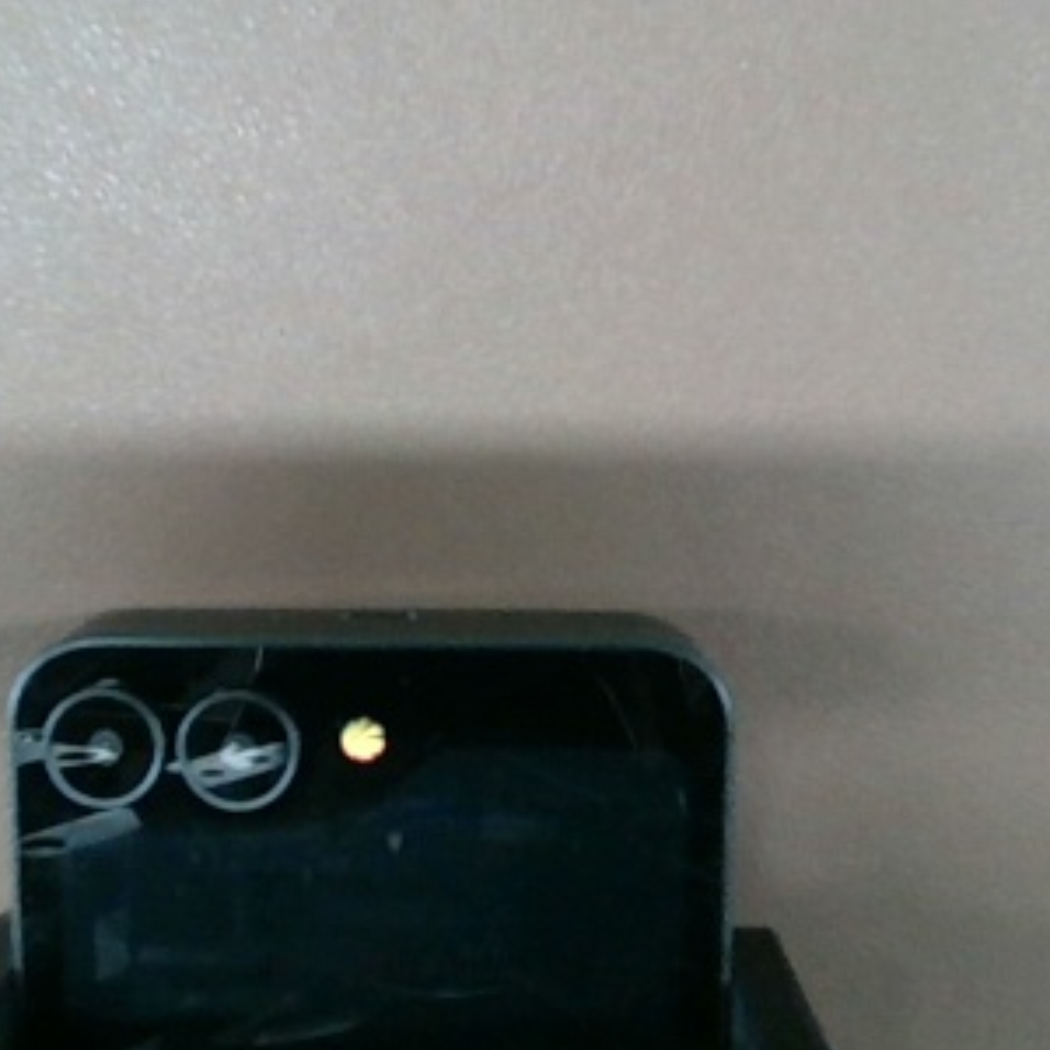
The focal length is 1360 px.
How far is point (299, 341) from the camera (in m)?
0.15
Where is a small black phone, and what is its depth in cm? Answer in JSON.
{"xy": [372, 922], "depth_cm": 13.3}
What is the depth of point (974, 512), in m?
0.15
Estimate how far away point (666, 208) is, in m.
0.15
